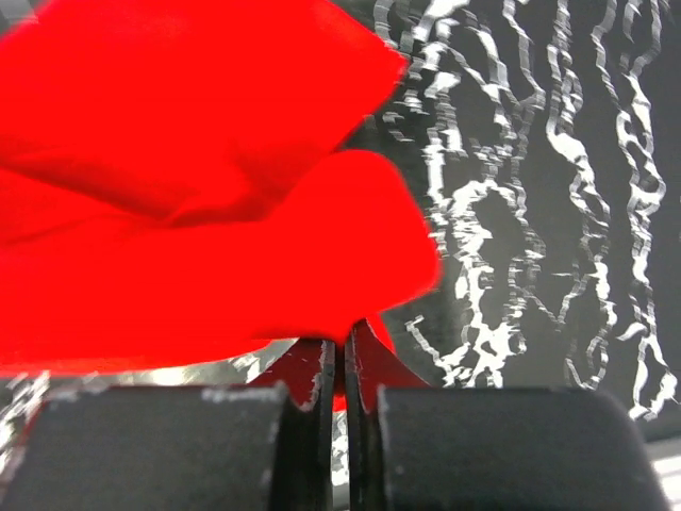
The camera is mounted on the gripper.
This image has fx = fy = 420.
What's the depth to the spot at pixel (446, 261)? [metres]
It's about 0.301 metres away.
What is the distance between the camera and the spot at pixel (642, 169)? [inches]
It's roughly 12.1 inches from the lens.
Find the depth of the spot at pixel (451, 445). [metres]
It's roughly 0.031 metres from the lens.
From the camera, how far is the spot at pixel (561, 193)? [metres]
The spot at pixel (561, 193) sits about 0.303 metres away.
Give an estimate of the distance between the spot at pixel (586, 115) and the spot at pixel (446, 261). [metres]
I'd say 0.145 metres.
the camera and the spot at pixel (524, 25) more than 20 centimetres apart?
yes
